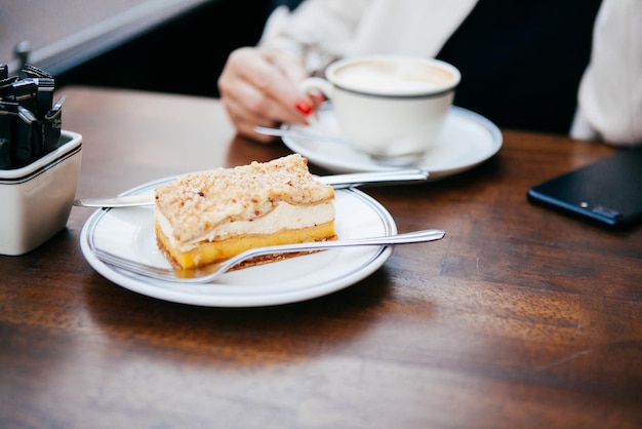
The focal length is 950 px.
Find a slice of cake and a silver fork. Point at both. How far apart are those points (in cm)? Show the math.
Slice of cake: at (242, 211), depth ≈ 51.2 cm
Silver fork: at (232, 263), depth ≈ 49.9 cm
Offset in the image plane ≈ 2.7 cm
Depth offset = 51.2 − 49.9 = 1.3 cm
Total distance = √(offset in the image plane² + depth offset²) = √(2.7² + 1.3²) = 3.0 cm
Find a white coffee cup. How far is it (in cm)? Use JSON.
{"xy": [390, 103], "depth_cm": 66.5}
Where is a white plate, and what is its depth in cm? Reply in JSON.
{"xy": [249, 279], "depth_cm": 50.4}
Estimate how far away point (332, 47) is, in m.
0.951
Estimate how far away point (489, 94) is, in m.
0.983
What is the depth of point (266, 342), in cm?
47.3
